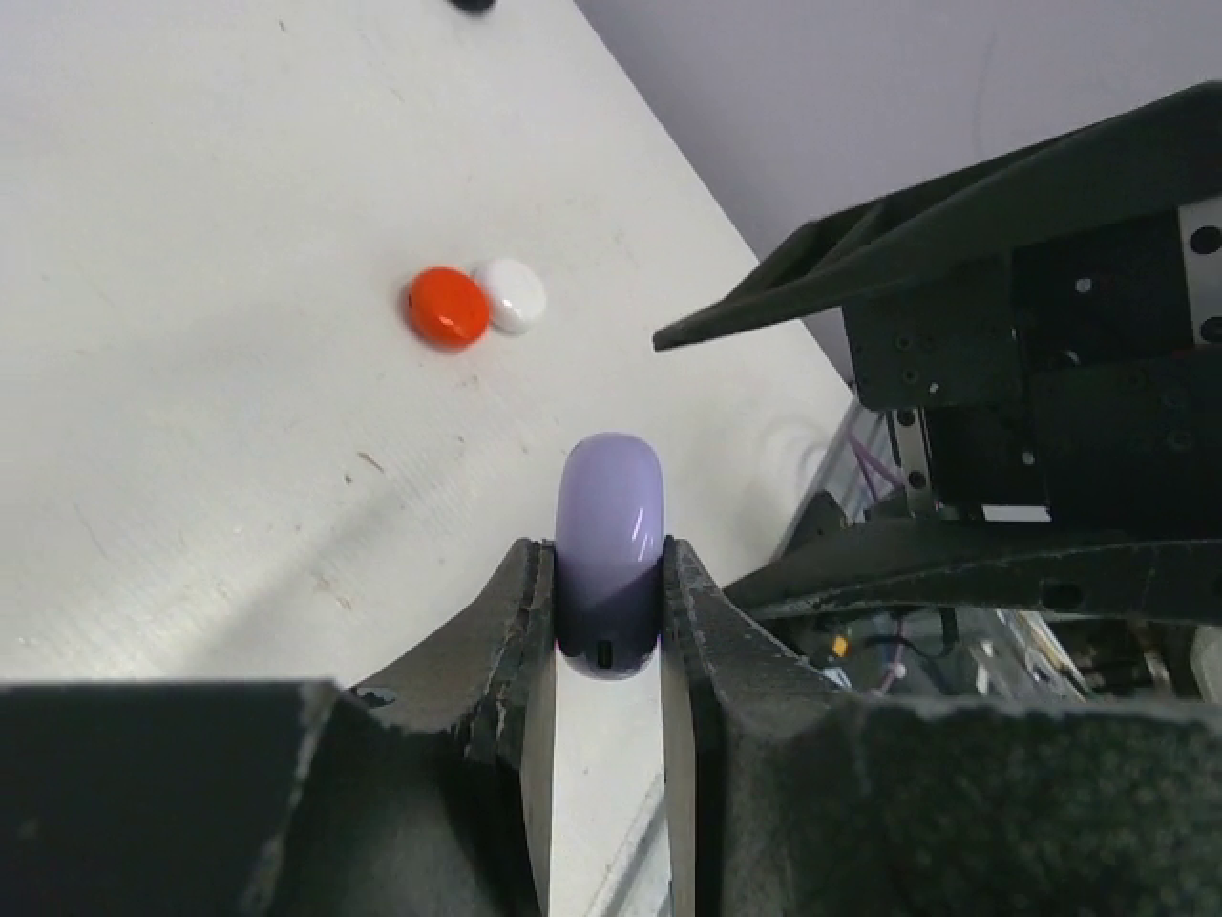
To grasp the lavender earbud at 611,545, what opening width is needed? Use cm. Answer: 1.9 cm.
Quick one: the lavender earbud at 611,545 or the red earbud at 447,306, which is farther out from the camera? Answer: The red earbud.
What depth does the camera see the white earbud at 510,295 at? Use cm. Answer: 45.5 cm.
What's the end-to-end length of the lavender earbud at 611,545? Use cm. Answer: 4.6 cm.
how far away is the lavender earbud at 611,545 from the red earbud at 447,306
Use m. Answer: 0.317 m.
